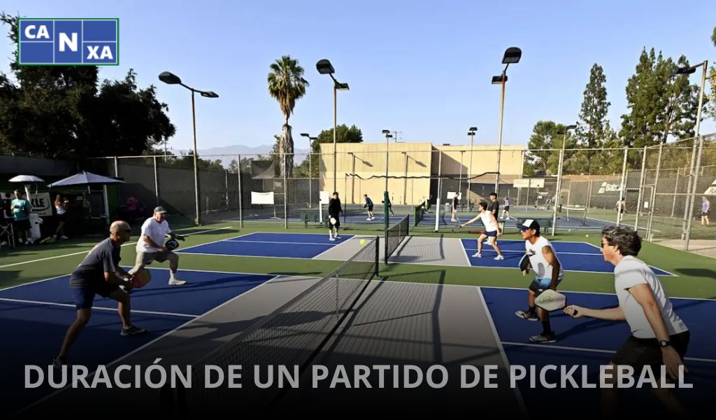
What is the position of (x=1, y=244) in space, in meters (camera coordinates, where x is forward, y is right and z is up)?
(13.13, -14.21, -1.38)

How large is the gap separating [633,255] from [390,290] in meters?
5.26

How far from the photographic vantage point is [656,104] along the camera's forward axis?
3866cm

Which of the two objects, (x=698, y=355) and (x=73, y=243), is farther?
(x=73, y=243)

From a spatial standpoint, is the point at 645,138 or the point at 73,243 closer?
the point at 73,243

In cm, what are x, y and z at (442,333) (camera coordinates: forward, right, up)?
(535, 137, -200)

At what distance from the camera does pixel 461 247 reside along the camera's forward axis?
519 inches

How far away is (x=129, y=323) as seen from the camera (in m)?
5.34

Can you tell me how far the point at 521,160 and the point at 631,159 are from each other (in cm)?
1758

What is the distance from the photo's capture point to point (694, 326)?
226 inches

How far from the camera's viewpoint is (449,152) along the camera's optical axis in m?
43.2

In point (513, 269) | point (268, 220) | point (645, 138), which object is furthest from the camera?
point (645, 138)

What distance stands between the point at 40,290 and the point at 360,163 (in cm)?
3471

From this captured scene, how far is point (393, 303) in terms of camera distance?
6816 millimetres

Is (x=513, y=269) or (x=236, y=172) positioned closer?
(x=513, y=269)

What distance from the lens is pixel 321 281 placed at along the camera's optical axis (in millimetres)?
4992

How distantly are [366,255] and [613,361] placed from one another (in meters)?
8.35

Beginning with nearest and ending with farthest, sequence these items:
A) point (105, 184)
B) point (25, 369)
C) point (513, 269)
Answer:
point (25, 369) < point (513, 269) < point (105, 184)

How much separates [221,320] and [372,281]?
149 inches

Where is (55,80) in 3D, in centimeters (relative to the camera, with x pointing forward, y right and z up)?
(2314, -2125, 911)

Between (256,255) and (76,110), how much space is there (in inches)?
807

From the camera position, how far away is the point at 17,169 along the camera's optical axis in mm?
17719

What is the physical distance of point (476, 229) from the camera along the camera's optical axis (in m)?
18.2
